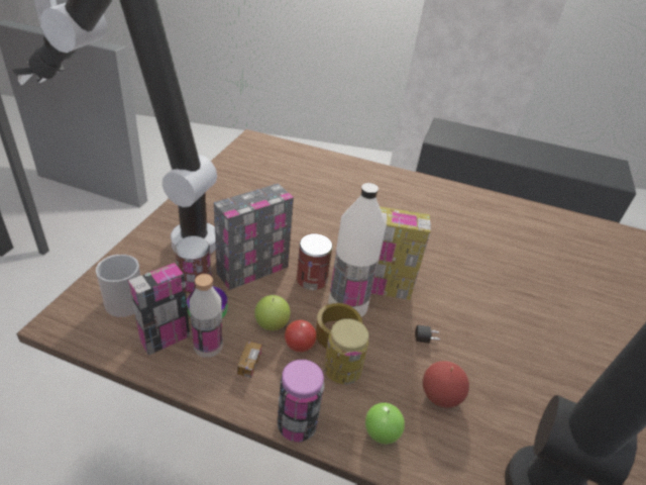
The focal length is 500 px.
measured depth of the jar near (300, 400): 30.7 inches
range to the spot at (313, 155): 64.7 inches
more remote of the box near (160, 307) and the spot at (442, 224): the spot at (442, 224)
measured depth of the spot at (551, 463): 29.9 inches
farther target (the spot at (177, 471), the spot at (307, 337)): the spot at (177, 471)
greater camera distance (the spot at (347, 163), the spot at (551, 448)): the spot at (347, 163)
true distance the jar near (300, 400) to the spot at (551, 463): 15.1 inches
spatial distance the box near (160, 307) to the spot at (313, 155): 34.7 inches
